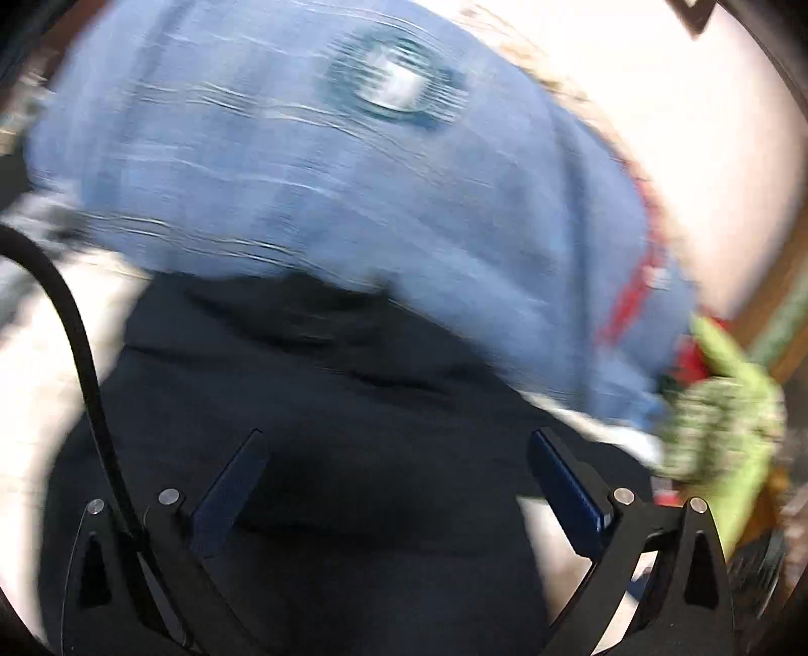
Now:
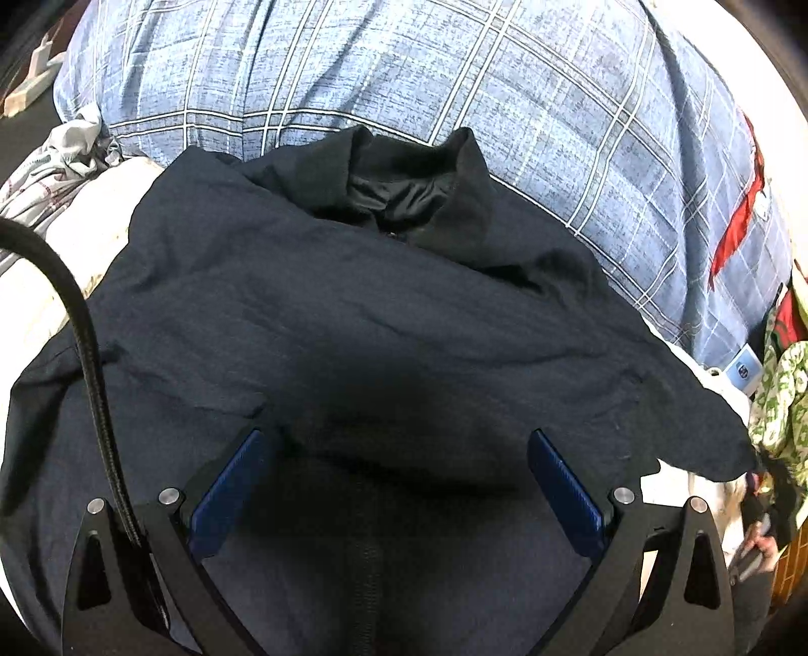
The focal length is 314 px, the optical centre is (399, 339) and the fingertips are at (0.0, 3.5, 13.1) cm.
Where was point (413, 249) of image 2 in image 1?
[338, 369]
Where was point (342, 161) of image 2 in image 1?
[281, 301]
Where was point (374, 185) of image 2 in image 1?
[305, 318]
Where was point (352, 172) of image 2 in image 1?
[287, 308]
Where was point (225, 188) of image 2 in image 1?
[194, 315]
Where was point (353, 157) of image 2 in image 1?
[288, 296]
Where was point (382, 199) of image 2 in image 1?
[311, 328]
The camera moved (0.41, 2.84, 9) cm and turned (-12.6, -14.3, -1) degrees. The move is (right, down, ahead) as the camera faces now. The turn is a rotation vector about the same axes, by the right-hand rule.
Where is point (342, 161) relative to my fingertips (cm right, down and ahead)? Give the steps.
In image 1: (281, 301)
Lens distortion: too large to triangulate
Estimated depth ≈ 20.7 cm
Right of the camera ≈ -4.3 cm
Down from the camera ≈ -13.5 cm
From the fingertips = (right, down, depth) − fingertips = (-4.3, -13.5, 20.7) − (0.0, 3.5, 13.1) = (-4.3, -17.0, 7.6) cm
Between the fingers? no
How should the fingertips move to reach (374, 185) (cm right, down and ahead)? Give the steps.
In image 1: (305, 318)
Lens distortion: too large to triangulate
Estimated depth ≈ 22.8 cm
Right of the camera ≈ -2.0 cm
Down from the camera ≈ -12.3 cm
From the fingertips = (right, down, depth) − fingertips = (-2.0, -12.3, 22.8) − (0.0, 3.5, 13.1) = (-2.0, -15.8, 9.7) cm
Between the fingers? no
